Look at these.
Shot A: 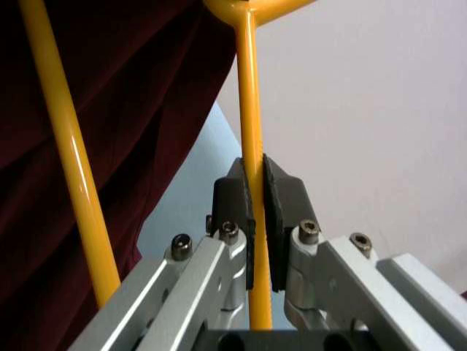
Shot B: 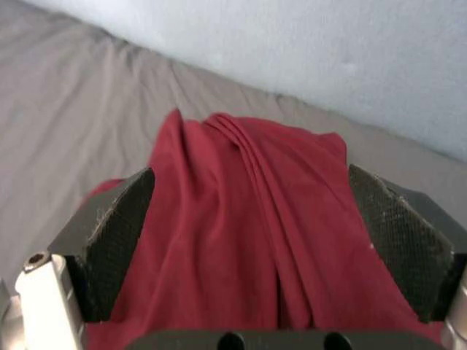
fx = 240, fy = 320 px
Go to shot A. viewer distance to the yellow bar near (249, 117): 13 cm
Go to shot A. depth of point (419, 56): 48 cm
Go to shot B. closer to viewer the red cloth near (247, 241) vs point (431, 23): the red cloth near (247, 241)
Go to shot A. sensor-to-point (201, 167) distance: 47 cm
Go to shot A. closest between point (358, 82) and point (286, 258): point (286, 258)
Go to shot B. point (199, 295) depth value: 21 cm
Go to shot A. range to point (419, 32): 47 cm
